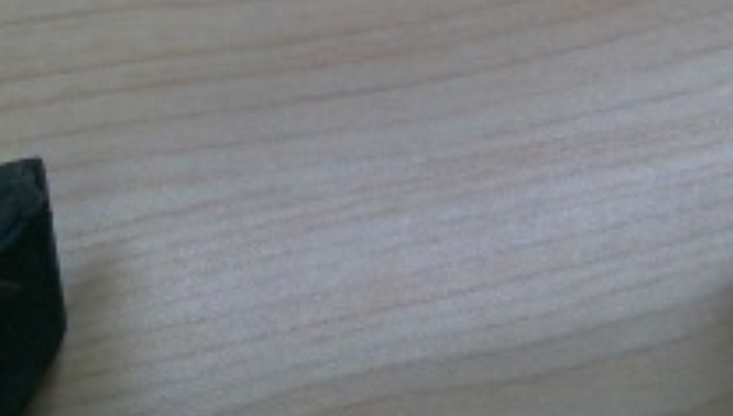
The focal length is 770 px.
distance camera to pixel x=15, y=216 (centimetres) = 8
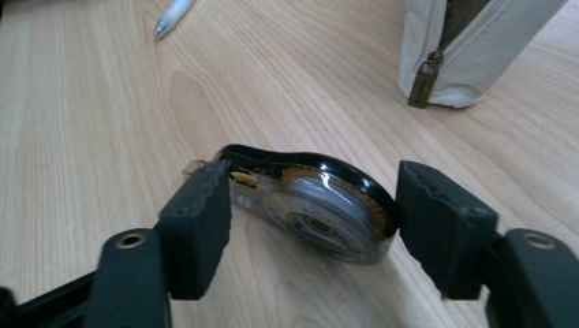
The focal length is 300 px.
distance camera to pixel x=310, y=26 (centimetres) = 22
